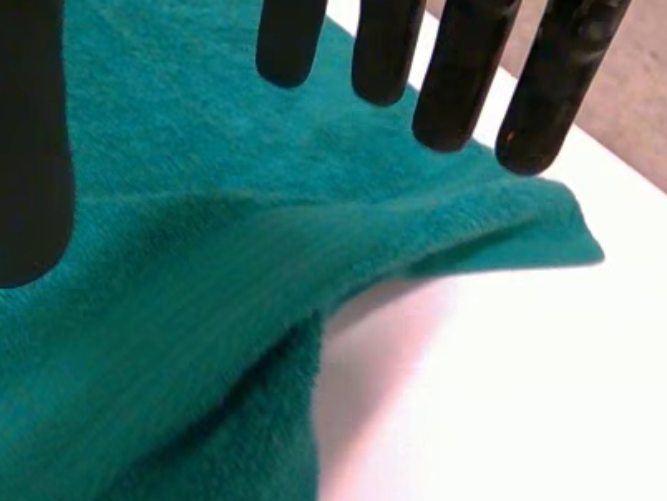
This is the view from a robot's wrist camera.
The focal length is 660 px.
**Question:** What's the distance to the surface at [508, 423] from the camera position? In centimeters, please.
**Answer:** 25.9 cm

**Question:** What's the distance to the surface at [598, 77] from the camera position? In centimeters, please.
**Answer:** 59.7 cm

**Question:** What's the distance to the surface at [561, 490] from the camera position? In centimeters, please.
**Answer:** 24.9 cm

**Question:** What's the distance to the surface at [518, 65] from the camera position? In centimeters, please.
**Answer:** 62.2 cm

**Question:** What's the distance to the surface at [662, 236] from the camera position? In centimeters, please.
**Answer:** 50.6 cm

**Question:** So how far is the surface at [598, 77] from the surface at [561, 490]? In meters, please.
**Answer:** 0.453 m

